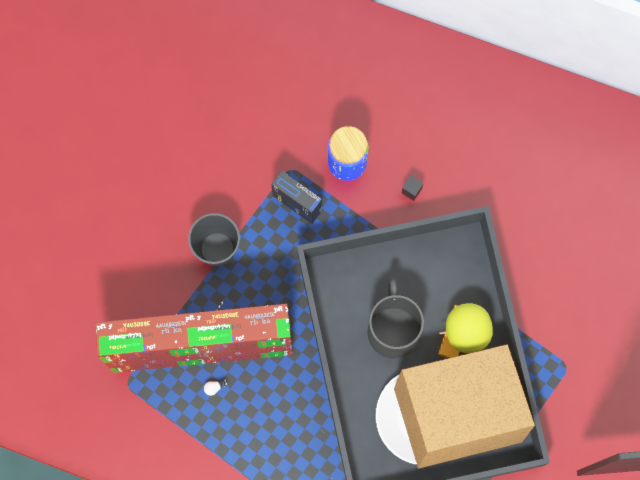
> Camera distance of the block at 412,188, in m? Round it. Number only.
2.5
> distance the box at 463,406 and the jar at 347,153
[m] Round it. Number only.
0.4
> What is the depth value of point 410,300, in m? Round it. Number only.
2.4
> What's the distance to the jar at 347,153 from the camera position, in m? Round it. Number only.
2.5
